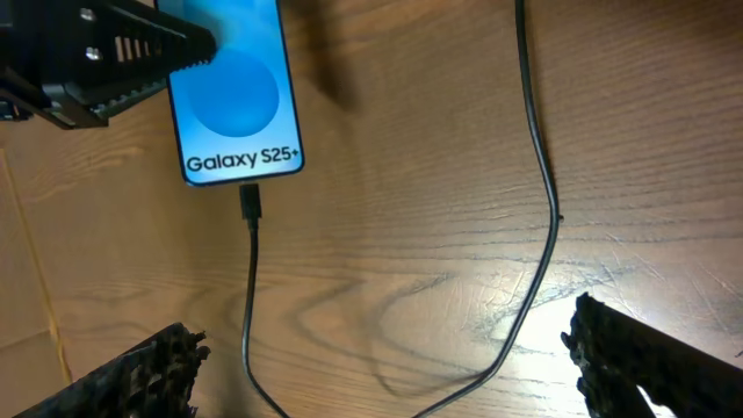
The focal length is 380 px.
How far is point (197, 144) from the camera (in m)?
0.226
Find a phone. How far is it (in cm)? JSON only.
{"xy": [236, 123], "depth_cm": 23.1}
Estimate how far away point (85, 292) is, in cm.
65.4
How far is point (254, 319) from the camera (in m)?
0.410
